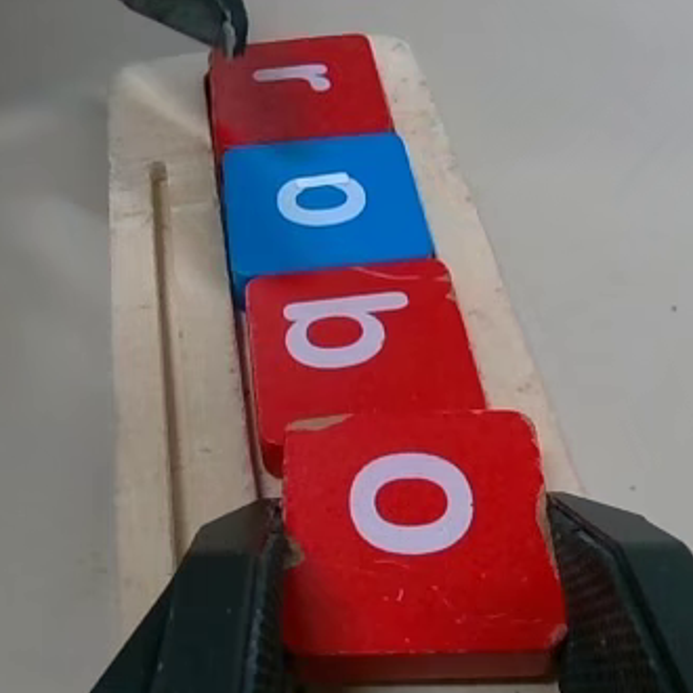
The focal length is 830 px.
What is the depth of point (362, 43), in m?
0.148
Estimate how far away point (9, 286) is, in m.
0.135
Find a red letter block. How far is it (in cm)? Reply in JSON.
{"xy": [423, 570], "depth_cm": 8.8}
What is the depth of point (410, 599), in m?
0.086
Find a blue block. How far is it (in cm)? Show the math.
Pixel: (322, 202)
Edges: (228, 227), (414, 183)
Apparent size = √((414 - 228)² + (227 - 183)²) = 191 px
Actual size ≈ 3.0 cm
Depth = focal length × actual size / apparent size = 830 × 3.0 / 191 = 13.0 cm
